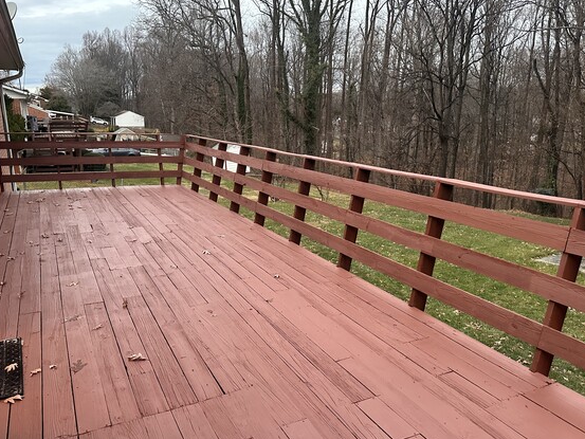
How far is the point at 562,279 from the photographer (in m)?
2.09

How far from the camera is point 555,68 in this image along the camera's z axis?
558 inches

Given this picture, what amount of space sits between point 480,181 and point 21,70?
15.6 metres

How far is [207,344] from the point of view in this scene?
2.49m

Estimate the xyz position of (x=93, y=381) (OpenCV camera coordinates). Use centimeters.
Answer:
(-95, 77, 212)

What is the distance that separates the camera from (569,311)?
496 centimetres

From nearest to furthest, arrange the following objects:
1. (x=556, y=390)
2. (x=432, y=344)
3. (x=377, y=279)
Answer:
(x=556, y=390), (x=432, y=344), (x=377, y=279)

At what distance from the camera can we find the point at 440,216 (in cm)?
280

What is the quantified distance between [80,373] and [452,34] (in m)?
15.4

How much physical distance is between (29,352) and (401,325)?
2130 millimetres

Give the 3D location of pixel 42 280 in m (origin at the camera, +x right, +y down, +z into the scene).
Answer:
(-1.91, 0.47, 3.42)

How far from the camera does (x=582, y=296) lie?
1.99 meters

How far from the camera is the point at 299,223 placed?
175 inches

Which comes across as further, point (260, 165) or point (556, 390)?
point (260, 165)

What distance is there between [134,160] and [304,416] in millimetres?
6747

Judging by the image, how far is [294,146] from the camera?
676 inches

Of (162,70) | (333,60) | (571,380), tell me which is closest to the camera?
(571,380)

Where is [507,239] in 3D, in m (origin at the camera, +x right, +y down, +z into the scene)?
(3.76, 0.35, 7.68)

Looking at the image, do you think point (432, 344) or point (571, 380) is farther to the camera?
point (571, 380)

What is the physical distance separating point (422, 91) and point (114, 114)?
40.6 m

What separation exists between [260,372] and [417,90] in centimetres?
1530

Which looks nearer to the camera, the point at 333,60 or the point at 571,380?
the point at 571,380

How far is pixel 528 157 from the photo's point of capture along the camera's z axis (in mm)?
16387
